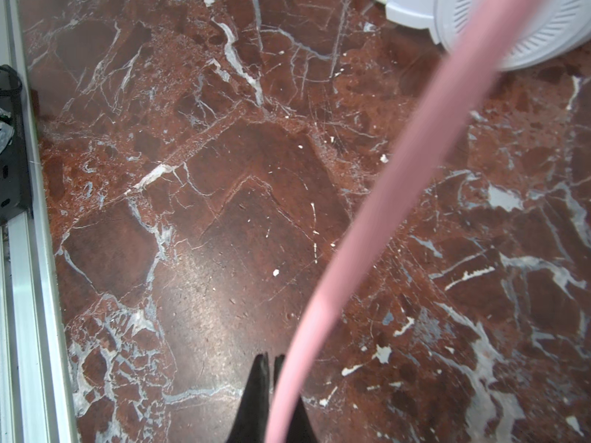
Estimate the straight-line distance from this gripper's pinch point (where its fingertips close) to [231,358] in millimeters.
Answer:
92

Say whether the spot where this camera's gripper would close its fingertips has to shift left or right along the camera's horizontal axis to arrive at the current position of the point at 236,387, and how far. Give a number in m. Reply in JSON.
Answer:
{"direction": "left", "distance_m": 0.028}

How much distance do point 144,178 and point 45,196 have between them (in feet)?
0.36

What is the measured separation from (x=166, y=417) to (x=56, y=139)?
280 mm

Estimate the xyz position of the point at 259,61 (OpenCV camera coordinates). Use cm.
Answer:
(-3.6, -14.4, 23.8)

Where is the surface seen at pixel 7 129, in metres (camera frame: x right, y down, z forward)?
(-0.304, -0.092, 0.231)

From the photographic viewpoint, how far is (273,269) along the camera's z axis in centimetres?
18.4

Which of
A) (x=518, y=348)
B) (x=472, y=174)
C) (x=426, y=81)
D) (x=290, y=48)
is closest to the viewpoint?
(x=518, y=348)

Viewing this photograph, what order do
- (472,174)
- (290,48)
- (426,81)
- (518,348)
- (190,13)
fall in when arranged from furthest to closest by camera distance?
(190,13)
(290,48)
(426,81)
(472,174)
(518,348)

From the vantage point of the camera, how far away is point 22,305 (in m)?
0.19

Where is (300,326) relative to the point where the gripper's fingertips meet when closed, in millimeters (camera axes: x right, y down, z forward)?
(14, 16, 78)

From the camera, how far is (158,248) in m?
0.20

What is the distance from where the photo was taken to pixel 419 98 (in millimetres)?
210

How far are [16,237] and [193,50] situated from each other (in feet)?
0.81

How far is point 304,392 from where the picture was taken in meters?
0.16

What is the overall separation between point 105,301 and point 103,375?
5.1cm

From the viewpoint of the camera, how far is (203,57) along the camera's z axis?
249mm

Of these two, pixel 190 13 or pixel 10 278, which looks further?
pixel 190 13

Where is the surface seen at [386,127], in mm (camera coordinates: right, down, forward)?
(70, -69, 206)

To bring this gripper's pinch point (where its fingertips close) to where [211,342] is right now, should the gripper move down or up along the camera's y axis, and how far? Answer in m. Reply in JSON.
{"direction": "down", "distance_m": 0.030}

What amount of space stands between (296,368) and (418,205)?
0.13 meters

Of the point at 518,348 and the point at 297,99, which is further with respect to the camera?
the point at 297,99

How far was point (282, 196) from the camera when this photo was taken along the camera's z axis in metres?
0.20

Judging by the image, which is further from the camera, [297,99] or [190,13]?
[190,13]

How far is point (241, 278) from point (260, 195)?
6.4 cm

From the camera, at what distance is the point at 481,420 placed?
15.1 centimetres

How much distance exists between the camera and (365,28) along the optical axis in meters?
0.23
